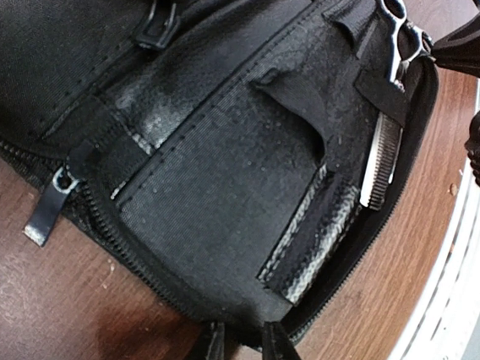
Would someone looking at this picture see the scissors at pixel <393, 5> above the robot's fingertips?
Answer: yes
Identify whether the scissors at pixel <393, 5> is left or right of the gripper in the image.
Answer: right
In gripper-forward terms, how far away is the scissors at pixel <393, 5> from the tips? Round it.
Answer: ~13 centimeters
